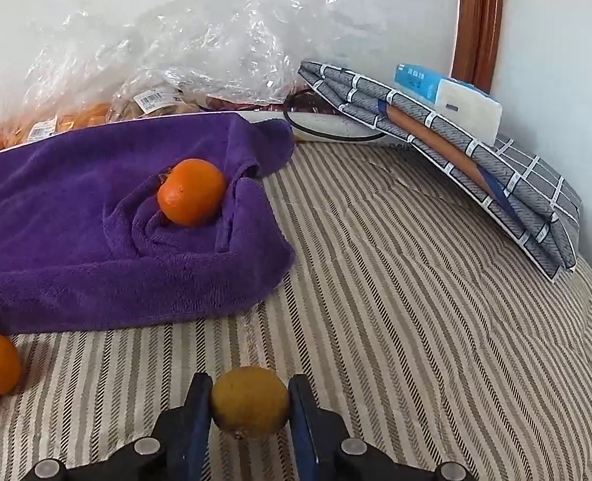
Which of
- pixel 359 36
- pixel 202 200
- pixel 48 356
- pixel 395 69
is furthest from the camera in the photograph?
pixel 395 69

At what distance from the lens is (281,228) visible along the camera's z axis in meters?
0.22

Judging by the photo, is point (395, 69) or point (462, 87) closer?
point (462, 87)

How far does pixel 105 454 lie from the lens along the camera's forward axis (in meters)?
0.10

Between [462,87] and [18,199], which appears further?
[462,87]

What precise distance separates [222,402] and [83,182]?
241 mm

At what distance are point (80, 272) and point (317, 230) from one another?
5.80 inches

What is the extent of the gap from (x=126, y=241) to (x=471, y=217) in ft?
0.88

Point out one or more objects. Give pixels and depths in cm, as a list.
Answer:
- striped quilt (406, 337): 15.9 cm
- folded grey checked cloth (487, 175): 23.5 cm
- purple towel (71, 256): 17.6 cm
- small yellow fruit (250, 403): 9.1 cm
- blue-and-white box (449, 94): 30.4 cm

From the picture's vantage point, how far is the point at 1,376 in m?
0.10

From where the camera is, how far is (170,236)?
187 millimetres

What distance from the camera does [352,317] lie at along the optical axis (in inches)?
6.55

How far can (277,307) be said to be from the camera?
0.17 metres

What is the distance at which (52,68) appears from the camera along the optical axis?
0.32 metres

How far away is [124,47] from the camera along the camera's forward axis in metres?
0.34

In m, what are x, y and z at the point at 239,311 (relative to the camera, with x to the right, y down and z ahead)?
(-0.028, 0.035, 0.163)

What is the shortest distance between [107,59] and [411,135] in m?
0.38

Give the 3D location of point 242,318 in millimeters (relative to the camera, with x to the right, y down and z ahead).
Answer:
(-26, 38, 160)
